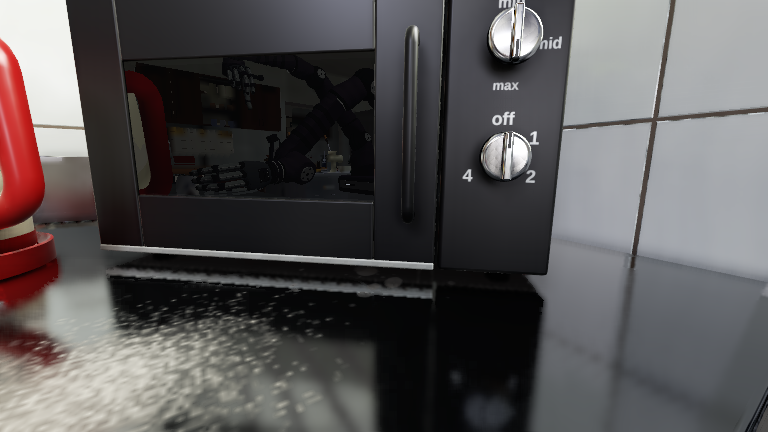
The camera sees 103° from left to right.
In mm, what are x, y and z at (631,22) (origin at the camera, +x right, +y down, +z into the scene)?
(290, -226, 357)

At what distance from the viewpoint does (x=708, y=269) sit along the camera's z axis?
31.9 cm

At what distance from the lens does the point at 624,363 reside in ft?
0.534

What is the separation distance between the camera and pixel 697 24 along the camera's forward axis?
312 millimetres

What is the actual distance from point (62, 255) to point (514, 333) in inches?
18.08

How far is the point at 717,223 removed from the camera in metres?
0.311

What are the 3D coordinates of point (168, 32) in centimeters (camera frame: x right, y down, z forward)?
(-19.3, -16.4, 27.3)

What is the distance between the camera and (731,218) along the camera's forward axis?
303mm

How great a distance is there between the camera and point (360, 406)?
132mm

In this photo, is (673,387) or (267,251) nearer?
(673,387)

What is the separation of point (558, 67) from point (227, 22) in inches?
10.85

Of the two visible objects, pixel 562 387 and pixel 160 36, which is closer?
pixel 562 387

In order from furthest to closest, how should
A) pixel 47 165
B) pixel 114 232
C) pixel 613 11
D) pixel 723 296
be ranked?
pixel 47 165, pixel 613 11, pixel 114 232, pixel 723 296

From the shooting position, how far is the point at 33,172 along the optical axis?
0.797ft

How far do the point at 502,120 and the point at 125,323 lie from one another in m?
0.303

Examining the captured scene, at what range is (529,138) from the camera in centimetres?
24.4

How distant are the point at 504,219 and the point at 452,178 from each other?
0.183 feet

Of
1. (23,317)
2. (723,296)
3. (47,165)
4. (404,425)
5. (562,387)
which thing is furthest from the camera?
(47,165)

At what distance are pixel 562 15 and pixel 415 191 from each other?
170 millimetres

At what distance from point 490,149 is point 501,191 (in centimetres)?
4.2

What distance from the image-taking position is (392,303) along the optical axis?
0.230 m

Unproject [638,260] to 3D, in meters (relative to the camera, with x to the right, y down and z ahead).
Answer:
(0.287, 0.050, 0.344)

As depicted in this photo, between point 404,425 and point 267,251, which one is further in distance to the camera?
point 267,251
